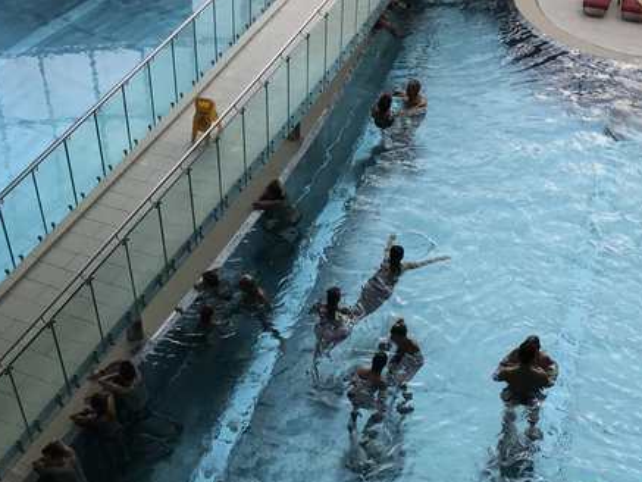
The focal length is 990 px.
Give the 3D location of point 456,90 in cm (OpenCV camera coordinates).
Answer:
(187, -210, 1386)

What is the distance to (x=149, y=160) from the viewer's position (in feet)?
33.8

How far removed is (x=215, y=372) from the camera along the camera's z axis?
1008 cm

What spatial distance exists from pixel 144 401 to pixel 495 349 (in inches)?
141

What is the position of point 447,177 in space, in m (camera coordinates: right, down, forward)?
(1.55, -0.79, 12.33)

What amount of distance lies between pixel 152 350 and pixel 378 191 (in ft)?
12.1

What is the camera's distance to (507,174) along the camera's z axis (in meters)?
12.3

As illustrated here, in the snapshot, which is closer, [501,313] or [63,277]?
[63,277]

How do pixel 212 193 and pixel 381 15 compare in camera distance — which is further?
pixel 381 15

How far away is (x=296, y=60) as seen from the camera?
37.1 feet

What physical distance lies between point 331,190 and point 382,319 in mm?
2506

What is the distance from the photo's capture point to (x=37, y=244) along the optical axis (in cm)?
942

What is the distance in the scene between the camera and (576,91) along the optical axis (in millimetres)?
13574

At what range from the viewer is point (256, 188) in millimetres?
11796

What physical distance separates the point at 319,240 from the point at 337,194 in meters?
0.92

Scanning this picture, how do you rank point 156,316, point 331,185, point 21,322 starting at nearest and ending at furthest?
point 21,322, point 156,316, point 331,185

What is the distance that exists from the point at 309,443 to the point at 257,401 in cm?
77

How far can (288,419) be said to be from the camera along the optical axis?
9.59 m

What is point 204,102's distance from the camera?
10.2 m

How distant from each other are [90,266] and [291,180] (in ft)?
14.9

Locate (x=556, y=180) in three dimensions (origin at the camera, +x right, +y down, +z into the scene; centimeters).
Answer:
(284, -74, 1215)

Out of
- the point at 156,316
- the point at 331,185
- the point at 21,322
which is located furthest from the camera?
the point at 331,185

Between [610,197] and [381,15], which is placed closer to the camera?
[610,197]
